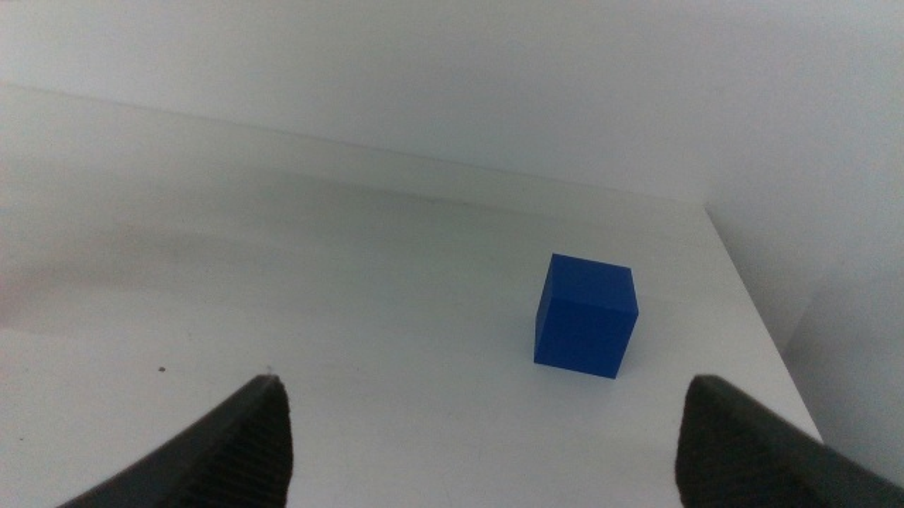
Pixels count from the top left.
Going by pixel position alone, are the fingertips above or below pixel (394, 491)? Above.
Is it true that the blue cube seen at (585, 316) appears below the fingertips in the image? No.
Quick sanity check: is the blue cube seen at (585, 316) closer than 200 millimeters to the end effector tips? No.
